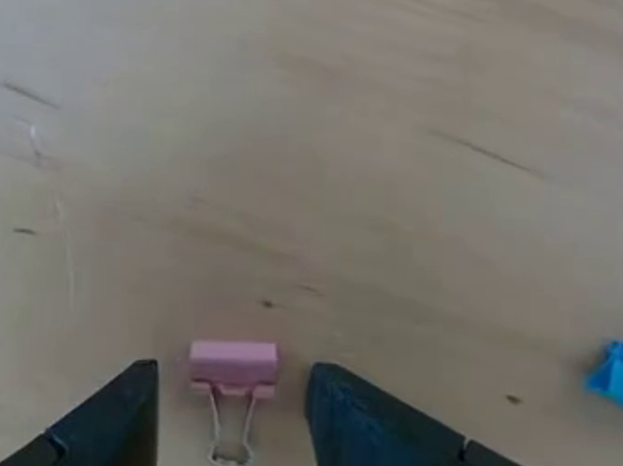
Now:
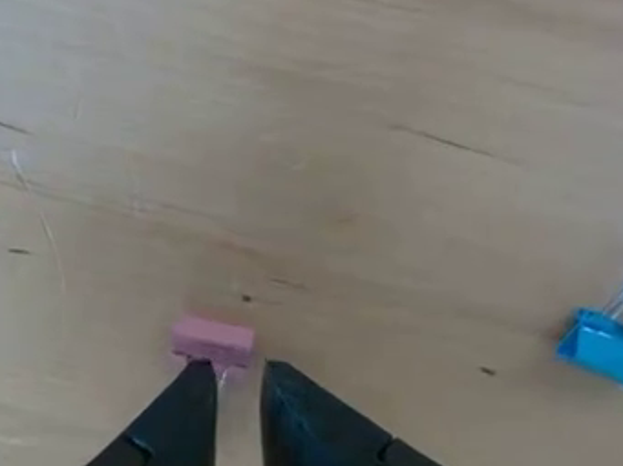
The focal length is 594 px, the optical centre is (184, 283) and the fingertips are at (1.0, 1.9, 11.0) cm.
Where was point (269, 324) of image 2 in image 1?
[292, 334]
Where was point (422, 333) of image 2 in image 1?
[448, 354]
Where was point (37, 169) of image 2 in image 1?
[56, 145]
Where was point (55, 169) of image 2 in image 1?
[76, 147]
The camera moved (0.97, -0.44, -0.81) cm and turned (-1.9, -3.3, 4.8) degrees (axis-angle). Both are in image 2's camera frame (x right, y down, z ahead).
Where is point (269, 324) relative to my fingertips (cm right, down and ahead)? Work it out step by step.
Match in image 1: (292, 334)
Lens distortion: small
Corrected for the turn = (292, 334) rotated by (1.9, 3.3, -4.8) degrees = (331, 304)
Disparity in x = 331 - 269 = 62 px
Pixels from centre = 331 - 184 = 147 px
Depth = (focal length × move right - pixels from centre × move ahead) / disparity = (594 × 0.97 - 147 × (-0.81)) / 62 = (576.18 - (-119.07)) / 62 = 695.25 / 62 = 11.2 cm
Right of the camera = (x - centre x) × depth / focal length = (269 - 184) × 11.2 / 594 = 1.6 cm
Down from the camera = (y - centre y) × depth / focal length = (324 - 283) × 11.2 / 594 = 0.8 cm
Offset = (right, down, depth) - fingertips = (1.6, 0.8, 11.2) - (1.0, 1.9, 11.0) = (0.6, -1.1, 0.2) cm
Would the fingertips close on that exact spot? maybe
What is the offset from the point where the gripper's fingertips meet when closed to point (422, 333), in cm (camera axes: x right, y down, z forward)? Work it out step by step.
Match in image 1: (448, 354)
Lens distortion: small
Corrected for the turn = (448, 354) rotated by (1.9, 3.3, -4.8) degrees = (494, 312)
Disparity in x = 494 - 422 = 72 px
Pixels from centre = 494 - 184 = 310 px
Depth = (focal length × move right - pixels from centre × move ahead) / disparity = (594 × 0.97 - 310 × (-0.81)) / 72 = (576.18 - (-251.1)) / 72 = 827.28 / 72 = 11.5 cm
Right of the camera = (x - centre x) × depth / focal length = (422 - 184) × 11.5 / 594 = 4.6 cm
Down from the camera = (y - centre y) × depth / focal length = (333 - 283) × 11.5 / 594 = 1.0 cm
Offset = (right, down, depth) - fingertips = (4.6, 1.0, 11.5) - (1.0, 1.9, 11.0) = (3.6, -0.9, 0.5) cm
Would the fingertips close on that exact spot? maybe
